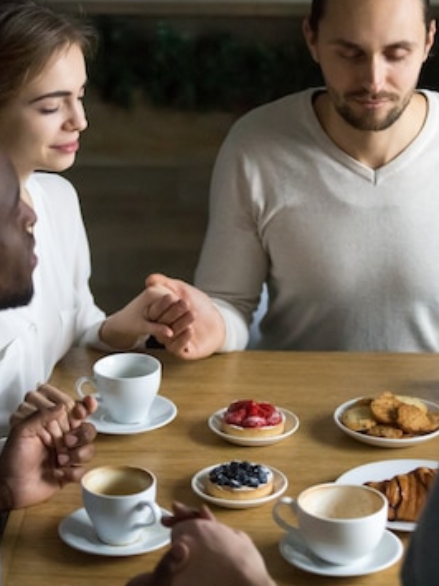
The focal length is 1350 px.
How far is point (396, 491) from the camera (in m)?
1.593
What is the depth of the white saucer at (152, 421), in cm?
184.1
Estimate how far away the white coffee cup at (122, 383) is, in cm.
182.2
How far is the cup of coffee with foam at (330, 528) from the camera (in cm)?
146.5
